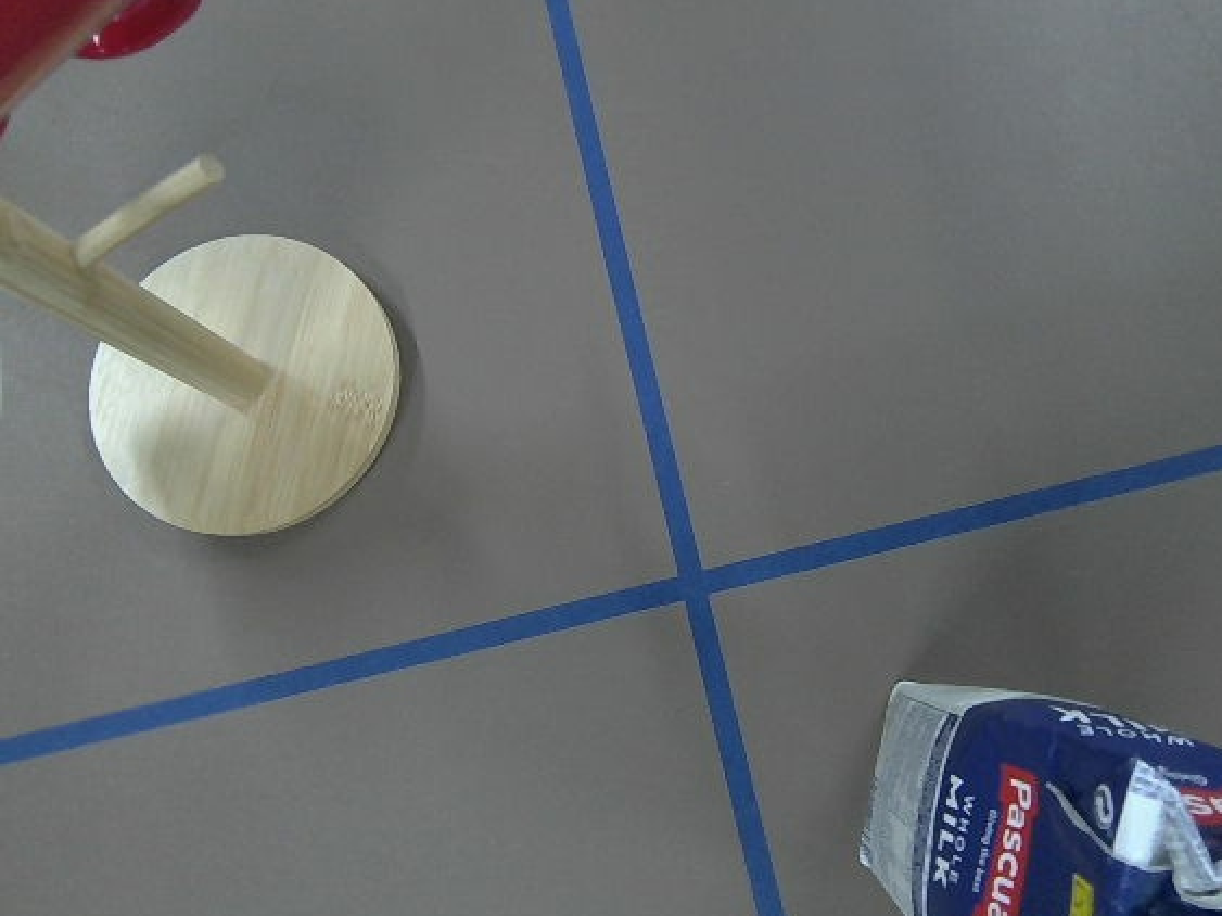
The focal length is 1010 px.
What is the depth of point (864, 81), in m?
0.454
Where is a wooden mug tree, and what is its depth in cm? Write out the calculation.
Pixel: (244, 393)
Opposite edges: (89, 397), (331, 256)
Size in the image = √((331 − 89)² + (397 − 256)²) = 280 px
Actual size ≈ 11.5 cm
Depth = focal length × actual size / size in the image = 1010 × 11.5 / 280 = 41.5 cm
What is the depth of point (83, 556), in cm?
41.7
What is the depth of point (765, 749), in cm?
40.0
